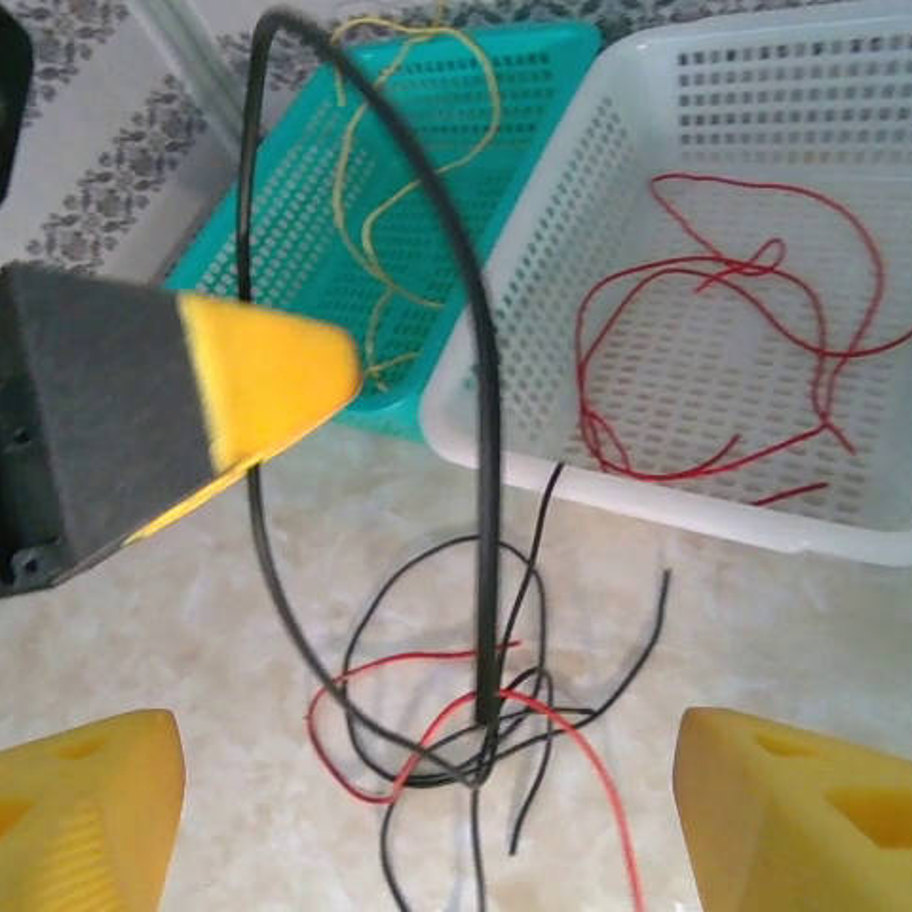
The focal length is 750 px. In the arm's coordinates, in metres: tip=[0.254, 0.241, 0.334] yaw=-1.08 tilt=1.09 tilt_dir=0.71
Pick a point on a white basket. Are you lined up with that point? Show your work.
White basket: pixel (709, 513)
Going straight down, the gripper lands at: (695, 905)
Offset right in the picture ~ 0.044 m
Offset up in the picture ~ 0.139 m
Picture right, in the arm's axes = (cos(yaw), sin(yaw)) = (cos(-1.08), sin(-1.08)) = (0.471, -0.882)
Picture up, in the arm's axes = (-sin(yaw), cos(yaw)) = (0.882, 0.471)
Move = offset right * picture right + offset up * picture up = 0.044 * (0.471, -0.882) + 0.139 * (0.882, 0.471) = (0.143, 0.027) m
Goal = tip + move = (0.254, 0.241) + (0.143, 0.027) = (0.397, 0.268) m
Distance to move = sqrt(0.143**2 + 0.027**2) = 0.146 m
Lined up (within 0.02 m)? 0.146 >= 0.02, so no
